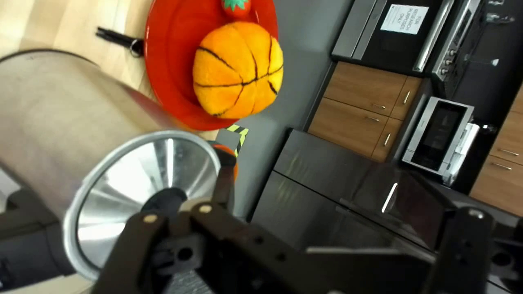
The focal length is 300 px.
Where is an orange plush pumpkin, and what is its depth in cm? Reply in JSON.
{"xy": [239, 69], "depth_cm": 39.8}
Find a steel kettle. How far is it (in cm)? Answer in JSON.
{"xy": [53, 102], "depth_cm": 21.5}
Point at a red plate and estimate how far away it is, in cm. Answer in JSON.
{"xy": [167, 61], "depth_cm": 40.9}
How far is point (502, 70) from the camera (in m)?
2.810
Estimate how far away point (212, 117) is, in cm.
49.5
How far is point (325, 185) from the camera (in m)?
2.425
